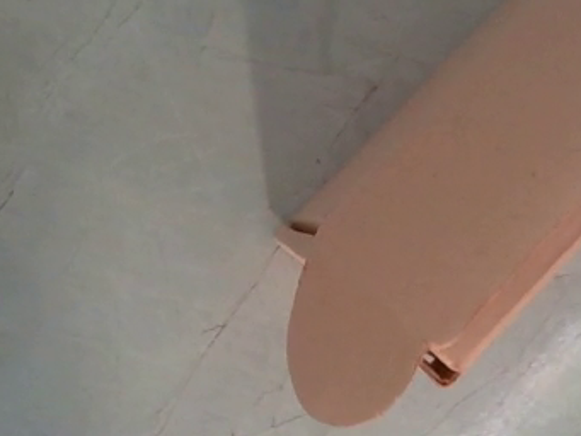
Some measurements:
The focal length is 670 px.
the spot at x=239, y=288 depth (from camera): 231 millimetres
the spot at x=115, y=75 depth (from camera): 229 millimetres
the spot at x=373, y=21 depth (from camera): 233 millimetres
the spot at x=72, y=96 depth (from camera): 228 millimetres
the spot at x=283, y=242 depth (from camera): 227 millimetres
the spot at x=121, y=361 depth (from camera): 229 millimetres
